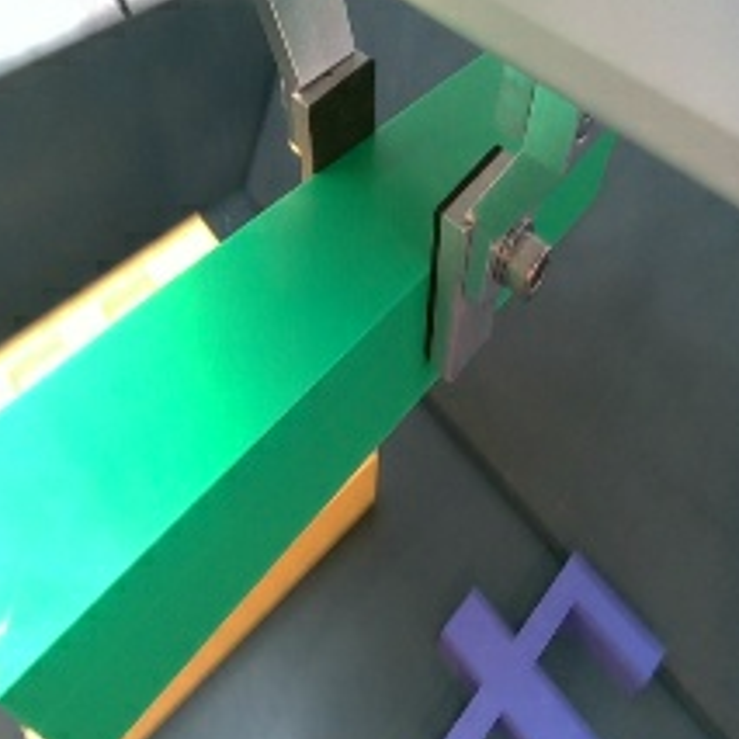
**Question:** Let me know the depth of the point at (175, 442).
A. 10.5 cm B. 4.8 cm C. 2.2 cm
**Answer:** A.

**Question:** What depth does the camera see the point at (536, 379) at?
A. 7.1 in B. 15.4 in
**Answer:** B.

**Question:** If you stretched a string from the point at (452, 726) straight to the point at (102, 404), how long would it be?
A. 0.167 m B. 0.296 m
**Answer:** B.

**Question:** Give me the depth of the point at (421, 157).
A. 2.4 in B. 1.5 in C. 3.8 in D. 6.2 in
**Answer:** D.

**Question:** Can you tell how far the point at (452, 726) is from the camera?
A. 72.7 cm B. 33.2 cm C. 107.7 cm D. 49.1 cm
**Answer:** B.

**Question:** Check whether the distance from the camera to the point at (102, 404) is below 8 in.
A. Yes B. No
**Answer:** A.

